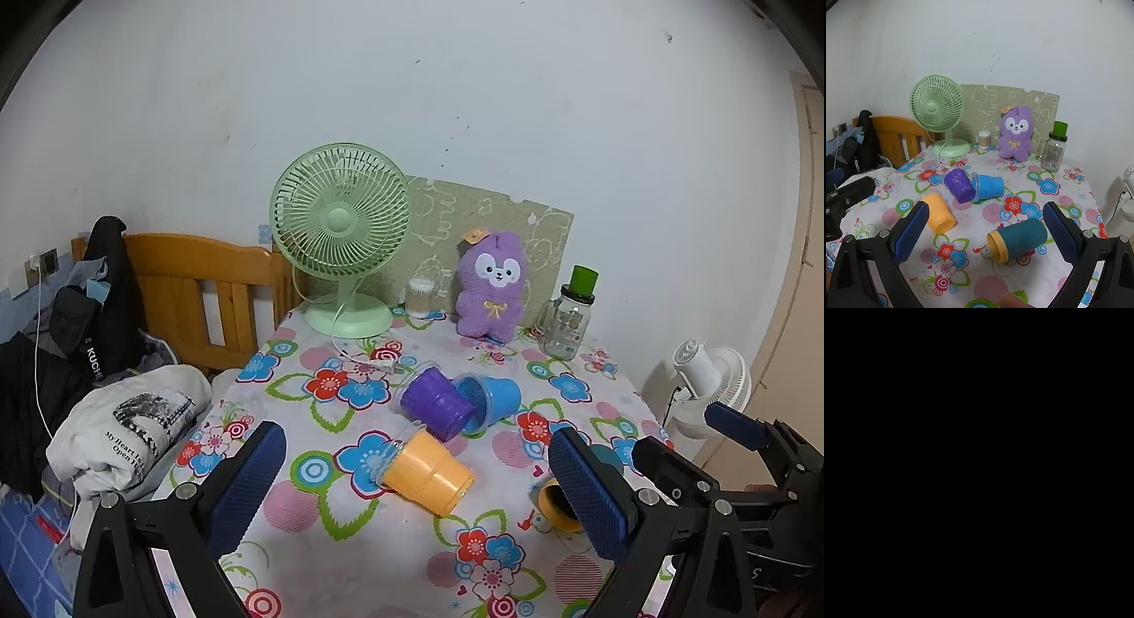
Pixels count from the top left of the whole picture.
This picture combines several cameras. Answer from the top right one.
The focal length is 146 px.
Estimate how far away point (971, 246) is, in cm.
26.3
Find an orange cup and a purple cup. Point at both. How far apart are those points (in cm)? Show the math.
Orange cup: pixel (939, 213), depth ≈ 26.9 cm
Purple cup: pixel (959, 185), depth ≈ 35.1 cm
Gap in the image plane ≈ 5.4 cm
Depth gap = 35.1 − 26.9 = 8.2 cm
Straight-line distance = √(gap in the image plane² + depth gap²) = √(5.4² + 8.2²) = 9.8 cm
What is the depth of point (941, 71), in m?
0.581
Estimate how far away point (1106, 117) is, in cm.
47.3
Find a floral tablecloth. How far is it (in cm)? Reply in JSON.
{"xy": [963, 272], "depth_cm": 20.8}
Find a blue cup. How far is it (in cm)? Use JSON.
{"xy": [988, 188], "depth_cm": 35.7}
